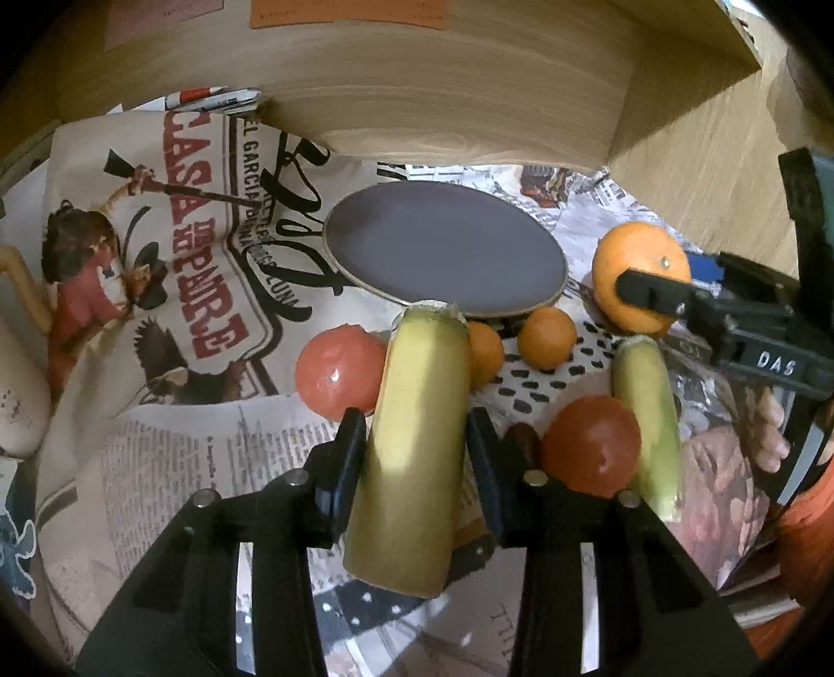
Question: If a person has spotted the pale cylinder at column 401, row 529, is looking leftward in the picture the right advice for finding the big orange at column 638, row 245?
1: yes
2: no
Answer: 2

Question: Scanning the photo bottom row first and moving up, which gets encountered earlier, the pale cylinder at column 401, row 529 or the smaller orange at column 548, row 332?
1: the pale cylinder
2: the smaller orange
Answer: 1

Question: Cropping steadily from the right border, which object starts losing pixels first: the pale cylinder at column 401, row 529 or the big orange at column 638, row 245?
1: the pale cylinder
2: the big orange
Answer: 2

